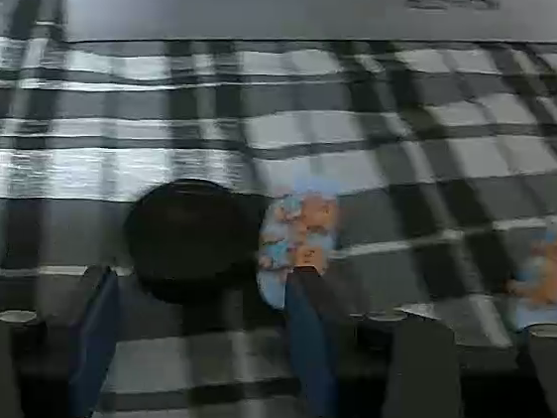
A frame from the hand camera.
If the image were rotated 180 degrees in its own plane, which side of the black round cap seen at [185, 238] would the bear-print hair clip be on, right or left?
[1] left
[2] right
1
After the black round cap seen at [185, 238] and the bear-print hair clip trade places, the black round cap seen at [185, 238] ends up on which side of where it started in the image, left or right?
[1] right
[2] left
1
